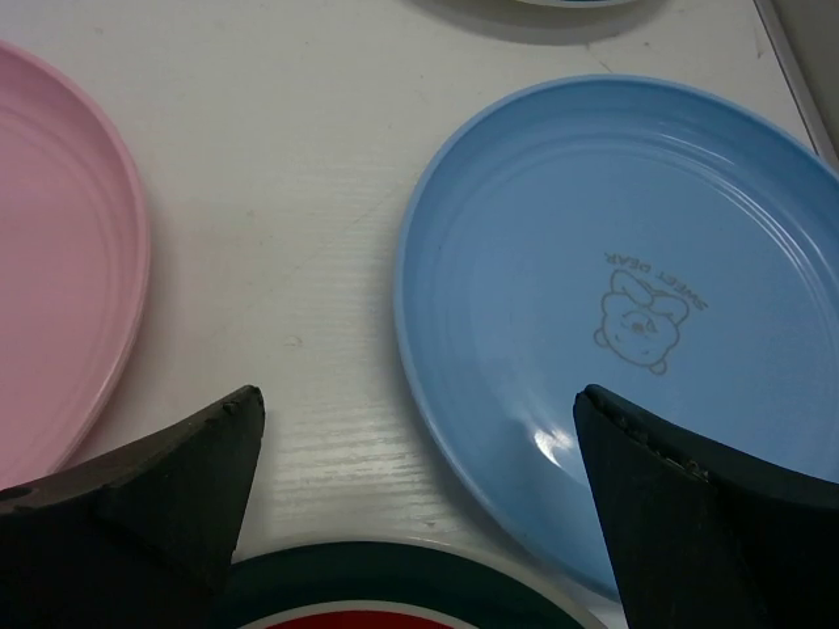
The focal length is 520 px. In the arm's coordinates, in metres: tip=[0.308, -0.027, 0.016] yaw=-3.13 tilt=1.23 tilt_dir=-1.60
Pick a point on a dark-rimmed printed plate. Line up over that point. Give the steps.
Dark-rimmed printed plate: pixel (393, 596)
Going straight down, the gripper lands at: (415, 407)
Error right in the picture ~ -0.005 m
Error up in the picture ~ -0.053 m
Picture right, in the arm's axes = (cos(yaw), sin(yaw)) = (cos(-3.13), sin(-3.13)) = (-1.000, -0.012)
Picture up, in the arm's axes = (-sin(yaw), cos(yaw)) = (0.012, -1.000)
Move = error right * picture right + error up * picture up = -0.005 * (-1.000, -0.012) + (-0.053) * (0.012, -1.000) = (0.004, 0.053) m
Target = tip + move = (0.308, -0.027) + (0.004, 0.053) = (0.312, 0.026) m
Length of the move = sqrt(0.004**2 + 0.053**2) = 0.053 m
Lined up before the move (within 0.02 m)? 0.053 >= 0.02, so no
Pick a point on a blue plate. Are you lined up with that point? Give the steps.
Blue plate: pixel (629, 302)
Going straight down, the gripper lands at: (415, 407)
Error right in the picture ~ 0.090 m
Error up in the picture ~ 0.049 m
Picture right, in the arm's axes = (cos(yaw), sin(yaw)) = (cos(-3.13), sin(-3.13)) = (-1.000, -0.012)
Picture up, in the arm's axes = (-sin(yaw), cos(yaw)) = (0.012, -1.000)
Move = error right * picture right + error up * picture up = 0.090 * (-1.000, -0.012) + 0.049 * (0.012, -1.000) = (-0.089, -0.050) m
Target = tip + move = (0.308, -0.027) + (-0.089, -0.050) = (0.219, -0.077) m
Length of the move = sqrt((-0.089)**2 + (-0.050)**2) = 0.102 m
Lined up (within 0.02 m)? 0.102 >= 0.02, so no
